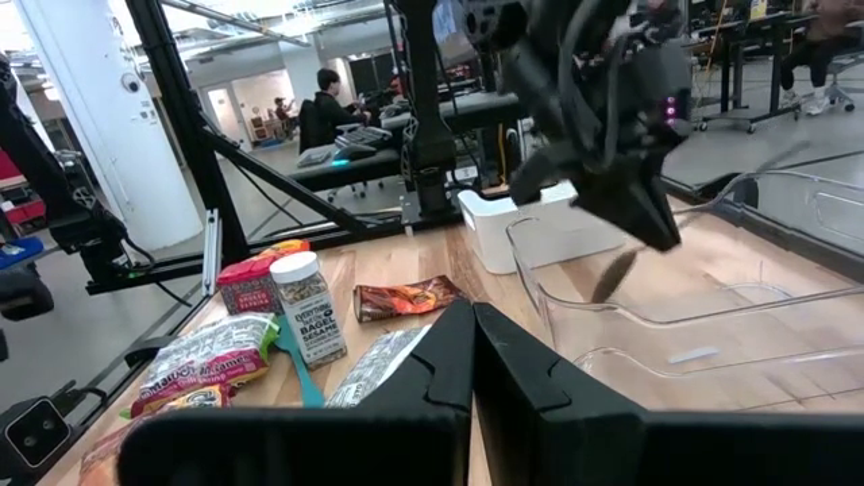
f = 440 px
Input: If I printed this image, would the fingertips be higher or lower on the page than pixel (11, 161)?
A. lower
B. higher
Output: A.
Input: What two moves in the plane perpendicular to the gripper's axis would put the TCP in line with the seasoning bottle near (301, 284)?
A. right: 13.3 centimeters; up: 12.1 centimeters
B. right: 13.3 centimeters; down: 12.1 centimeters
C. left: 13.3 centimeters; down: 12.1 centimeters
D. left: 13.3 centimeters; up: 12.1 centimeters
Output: C.
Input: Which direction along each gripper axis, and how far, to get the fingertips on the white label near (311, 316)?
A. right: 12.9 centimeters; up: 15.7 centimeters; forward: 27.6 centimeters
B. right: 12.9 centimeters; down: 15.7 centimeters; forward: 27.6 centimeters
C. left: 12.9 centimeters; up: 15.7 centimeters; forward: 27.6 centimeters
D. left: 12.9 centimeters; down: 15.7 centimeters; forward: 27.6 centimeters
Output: D.
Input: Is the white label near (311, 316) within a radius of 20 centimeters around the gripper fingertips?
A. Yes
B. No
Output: B.
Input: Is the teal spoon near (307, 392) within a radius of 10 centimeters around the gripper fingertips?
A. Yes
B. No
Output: B.
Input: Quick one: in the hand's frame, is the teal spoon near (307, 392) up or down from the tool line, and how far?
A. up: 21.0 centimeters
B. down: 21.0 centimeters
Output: B.
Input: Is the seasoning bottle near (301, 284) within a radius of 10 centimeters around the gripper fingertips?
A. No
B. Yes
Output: A.
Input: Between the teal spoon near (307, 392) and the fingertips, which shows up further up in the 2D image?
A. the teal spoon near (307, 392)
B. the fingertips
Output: B.
